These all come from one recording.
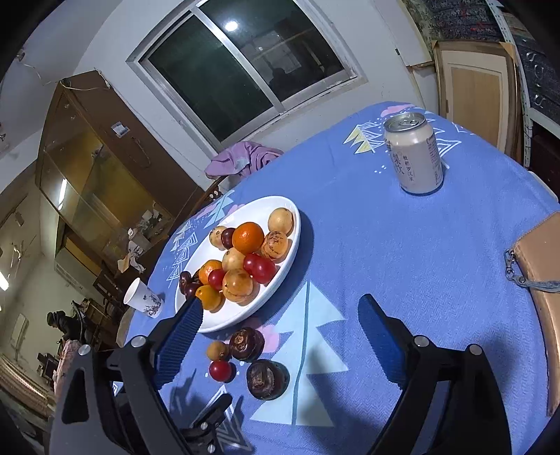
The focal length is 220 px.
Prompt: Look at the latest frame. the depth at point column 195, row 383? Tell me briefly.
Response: 23.1 cm.

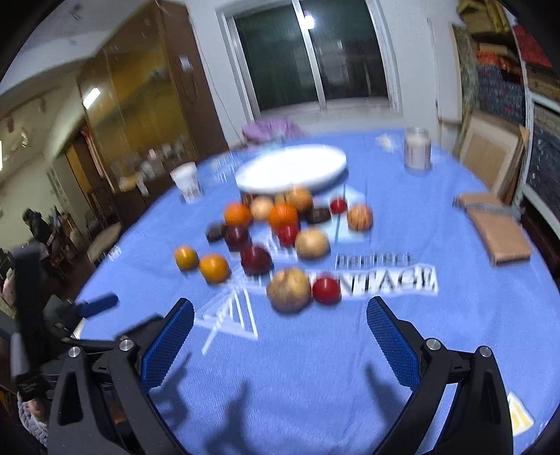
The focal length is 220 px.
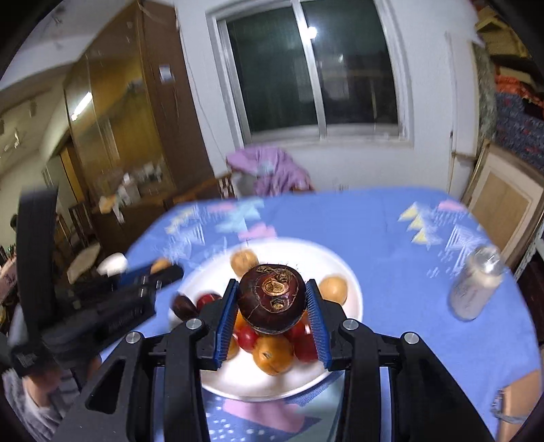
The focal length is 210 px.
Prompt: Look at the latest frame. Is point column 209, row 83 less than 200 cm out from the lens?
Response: yes

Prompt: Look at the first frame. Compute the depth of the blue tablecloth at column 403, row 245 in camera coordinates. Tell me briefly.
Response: Looks like 20.2 cm.

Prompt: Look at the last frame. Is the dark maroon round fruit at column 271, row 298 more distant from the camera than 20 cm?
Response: no

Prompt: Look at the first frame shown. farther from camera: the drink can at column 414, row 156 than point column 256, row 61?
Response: no

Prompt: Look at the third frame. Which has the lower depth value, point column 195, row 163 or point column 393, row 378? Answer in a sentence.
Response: I'd say point column 393, row 378.

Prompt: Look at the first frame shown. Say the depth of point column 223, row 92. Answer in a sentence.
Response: It's roughly 119.2 cm from the lens.

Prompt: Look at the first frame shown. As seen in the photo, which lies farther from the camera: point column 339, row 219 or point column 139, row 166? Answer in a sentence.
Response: Point column 139, row 166 is further away.

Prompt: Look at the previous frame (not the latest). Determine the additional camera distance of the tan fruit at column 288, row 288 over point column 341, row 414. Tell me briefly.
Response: Close to 8.1 cm.

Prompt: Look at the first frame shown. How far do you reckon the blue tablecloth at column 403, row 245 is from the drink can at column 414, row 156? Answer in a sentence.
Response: The distance is about 9.9 cm.

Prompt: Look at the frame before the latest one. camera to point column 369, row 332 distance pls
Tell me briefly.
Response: Roughly 17.8 cm.

